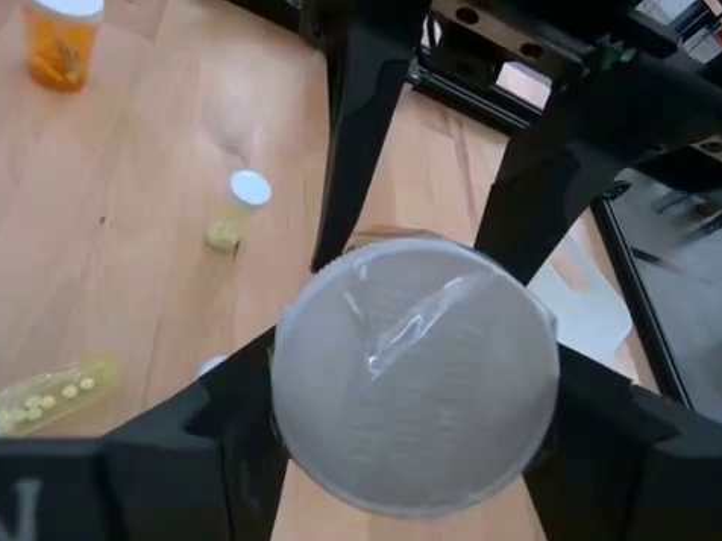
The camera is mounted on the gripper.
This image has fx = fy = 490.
Input: The surface at (602, 131) from the white cap seen at (416, 376), distance? [centimeters]
Output: 8.9 cm
Input: Compare the white cap seen at (416, 376) with the surface at (111, 118): which one is closer to the camera?
Output: the white cap seen at (416, 376)
Input: Which object has the greater depth, the surface at (565, 523) or the surface at (602, 131)?
Output: the surface at (602, 131)
Input: Say whether the surface at (217, 249) sits closer to the lens than the surface at (709, 315) does. Answer yes or no.
Output: yes
Input: If you measured straight from the surface at (111, 118) to the surface at (709, 315) with a ruler, what would you get? [centimeters]
Output: 298.1 cm
Input: Would you say the surface at (698, 265) sits under 100 cm away from the camera? Answer yes or no.
Output: no
Input: Work out how far the surface at (659, 472) is from the camera's viewpoint. [centimeters]
Output: 5.9 cm
Input: Estimate the true distance between the surface at (659, 472) and the surface at (565, 523). [centimeters]
Output: 2.4 cm
